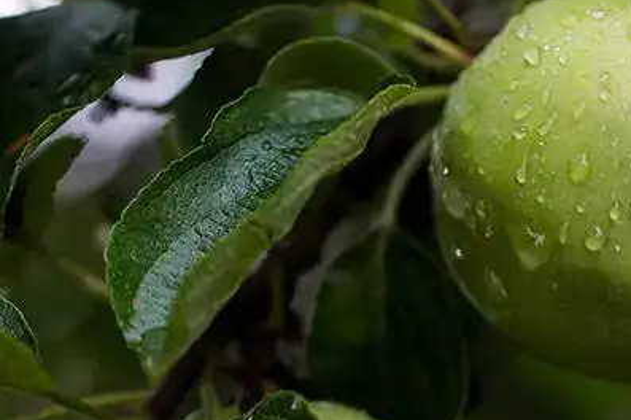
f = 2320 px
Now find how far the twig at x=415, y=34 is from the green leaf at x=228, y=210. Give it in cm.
About 8.4 centimetres, straight-line.
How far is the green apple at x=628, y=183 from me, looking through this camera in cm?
About 37.7 centimetres.
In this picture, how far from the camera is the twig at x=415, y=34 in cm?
Estimated at 43.1 centimetres.
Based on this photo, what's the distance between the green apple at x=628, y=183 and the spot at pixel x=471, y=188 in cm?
I'd say 2.9 centimetres.
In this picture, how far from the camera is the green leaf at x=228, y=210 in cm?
Maybe 35.7 centimetres.
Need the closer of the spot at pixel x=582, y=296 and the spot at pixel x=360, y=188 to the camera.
Pretty sure it's the spot at pixel x=582, y=296.
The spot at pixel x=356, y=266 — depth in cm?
Depth: 44.2 centimetres.
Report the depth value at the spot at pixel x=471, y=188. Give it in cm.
About 38.9 centimetres.
